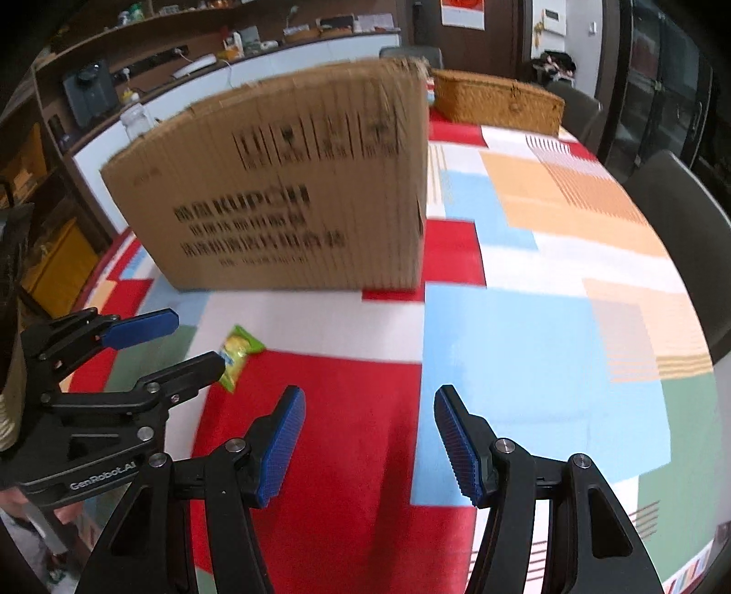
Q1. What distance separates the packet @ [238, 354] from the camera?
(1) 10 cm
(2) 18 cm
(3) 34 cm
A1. (2) 18 cm

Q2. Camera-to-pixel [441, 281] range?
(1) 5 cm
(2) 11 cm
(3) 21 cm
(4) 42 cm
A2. (3) 21 cm

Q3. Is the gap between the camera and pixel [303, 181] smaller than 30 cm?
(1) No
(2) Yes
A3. (2) Yes

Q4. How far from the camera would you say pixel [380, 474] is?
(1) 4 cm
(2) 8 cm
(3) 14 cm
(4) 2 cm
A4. (3) 14 cm

